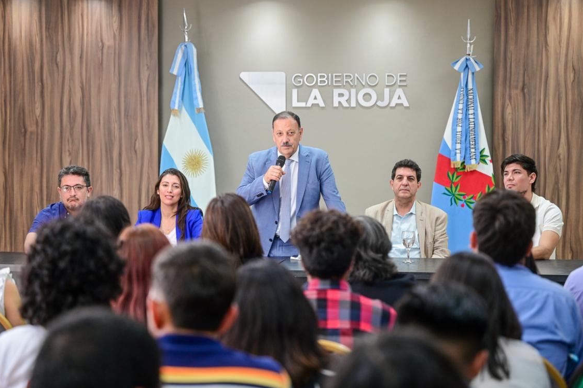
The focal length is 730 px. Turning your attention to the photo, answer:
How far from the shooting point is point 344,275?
2.77m

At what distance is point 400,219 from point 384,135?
6.89 feet

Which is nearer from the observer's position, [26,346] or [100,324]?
[100,324]

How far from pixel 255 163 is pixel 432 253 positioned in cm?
153

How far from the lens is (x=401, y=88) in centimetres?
752

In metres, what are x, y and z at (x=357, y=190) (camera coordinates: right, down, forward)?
(0.69, -0.04, 7.67)

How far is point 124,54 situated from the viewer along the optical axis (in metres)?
7.59

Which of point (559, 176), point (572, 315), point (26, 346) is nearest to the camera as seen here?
point (26, 346)

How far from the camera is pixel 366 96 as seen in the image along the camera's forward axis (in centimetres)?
756

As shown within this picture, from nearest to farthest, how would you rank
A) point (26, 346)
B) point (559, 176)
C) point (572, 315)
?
point (26, 346) < point (572, 315) < point (559, 176)

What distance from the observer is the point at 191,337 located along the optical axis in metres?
1.70

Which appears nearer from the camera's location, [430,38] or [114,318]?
[114,318]

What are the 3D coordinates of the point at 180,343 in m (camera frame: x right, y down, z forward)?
(-0.26, 0.35, 1.69)

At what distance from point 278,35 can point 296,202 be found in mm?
2679

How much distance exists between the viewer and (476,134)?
7.13 meters

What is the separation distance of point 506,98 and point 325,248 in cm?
504

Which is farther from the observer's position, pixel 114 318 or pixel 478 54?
pixel 478 54

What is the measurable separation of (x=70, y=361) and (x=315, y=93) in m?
6.62

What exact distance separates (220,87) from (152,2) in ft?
3.66

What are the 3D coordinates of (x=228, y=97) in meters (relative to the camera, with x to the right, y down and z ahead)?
(-0.67, -1.03, 7.74)

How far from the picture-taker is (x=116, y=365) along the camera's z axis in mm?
1134

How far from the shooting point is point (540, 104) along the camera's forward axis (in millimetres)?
7154

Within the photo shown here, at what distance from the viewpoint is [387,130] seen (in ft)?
24.8
